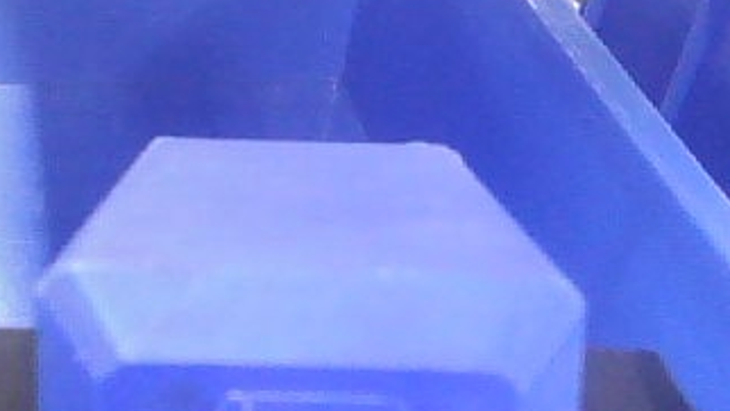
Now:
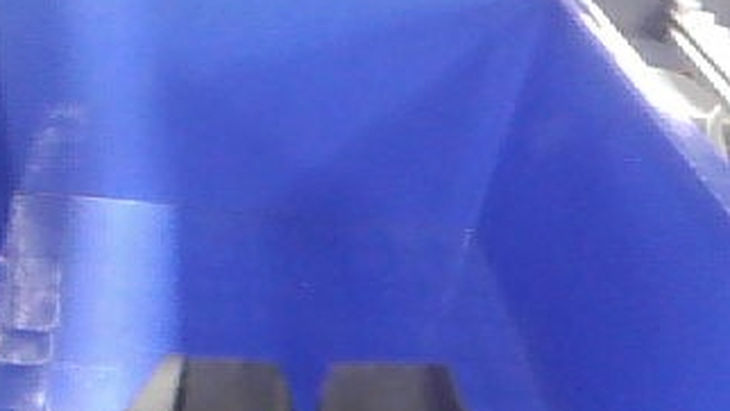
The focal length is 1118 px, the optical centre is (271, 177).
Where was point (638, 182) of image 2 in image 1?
[486, 26]
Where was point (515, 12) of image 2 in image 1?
out of view
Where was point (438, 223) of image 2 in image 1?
[303, 75]
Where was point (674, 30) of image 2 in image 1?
out of view
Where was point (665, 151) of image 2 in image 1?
out of view
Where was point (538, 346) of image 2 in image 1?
hidden
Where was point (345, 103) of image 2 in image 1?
out of view
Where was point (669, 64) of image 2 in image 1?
out of view
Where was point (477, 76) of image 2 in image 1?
out of view
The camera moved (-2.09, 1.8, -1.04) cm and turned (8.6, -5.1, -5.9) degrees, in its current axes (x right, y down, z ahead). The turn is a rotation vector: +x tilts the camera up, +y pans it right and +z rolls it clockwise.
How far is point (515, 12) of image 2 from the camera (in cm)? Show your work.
Match in image 1: out of view, so can't triangulate
Depth by eye ≈ 63.2 cm
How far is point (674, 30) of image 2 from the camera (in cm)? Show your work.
Match in image 1: out of view, so can't triangulate
Depth by eye ≈ 114.9 cm
